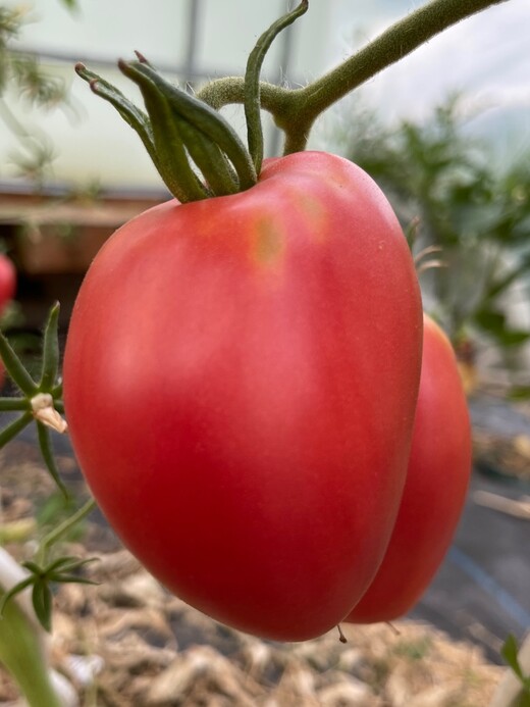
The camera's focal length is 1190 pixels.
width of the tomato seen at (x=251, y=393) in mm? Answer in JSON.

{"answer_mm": 66}

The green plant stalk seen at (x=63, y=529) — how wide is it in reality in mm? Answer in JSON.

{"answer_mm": 3}

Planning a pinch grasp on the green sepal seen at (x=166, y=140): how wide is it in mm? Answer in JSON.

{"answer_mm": 5}

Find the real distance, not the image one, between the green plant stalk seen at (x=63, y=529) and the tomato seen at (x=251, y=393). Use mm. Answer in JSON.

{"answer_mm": 139}

